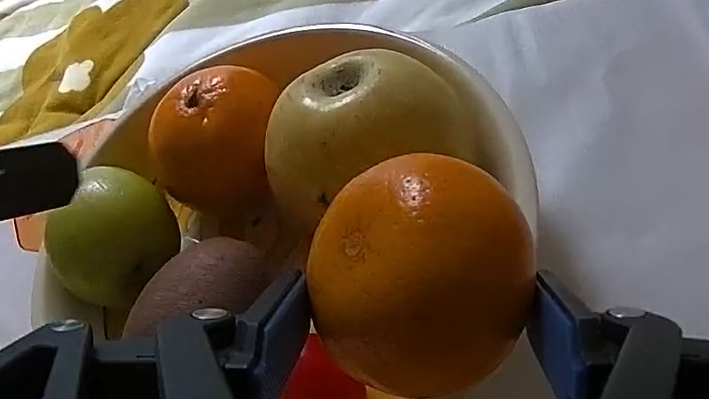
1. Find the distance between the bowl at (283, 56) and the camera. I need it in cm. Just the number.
28.5
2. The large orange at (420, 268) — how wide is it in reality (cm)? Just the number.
4.5
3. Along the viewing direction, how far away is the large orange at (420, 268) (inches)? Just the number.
4.6
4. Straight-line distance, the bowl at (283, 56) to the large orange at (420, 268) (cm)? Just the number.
18.6
